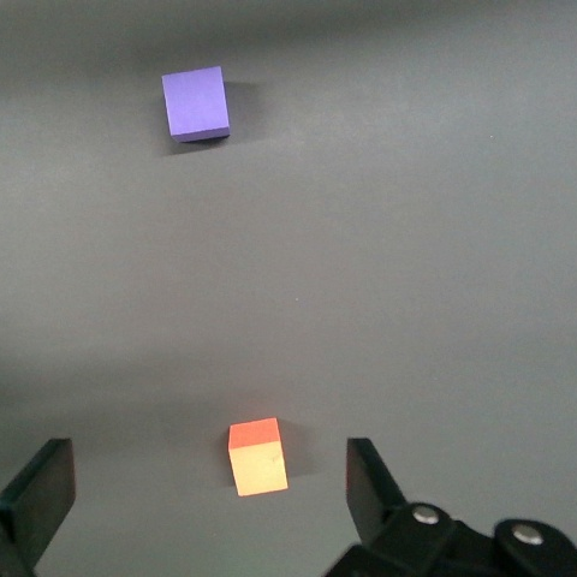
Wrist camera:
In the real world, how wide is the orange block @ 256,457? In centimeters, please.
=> 6.1 cm
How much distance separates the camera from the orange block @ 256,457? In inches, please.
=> 21.2 in
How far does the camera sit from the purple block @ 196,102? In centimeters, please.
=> 47.4 cm
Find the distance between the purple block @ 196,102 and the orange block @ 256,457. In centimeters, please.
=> 39.6 cm
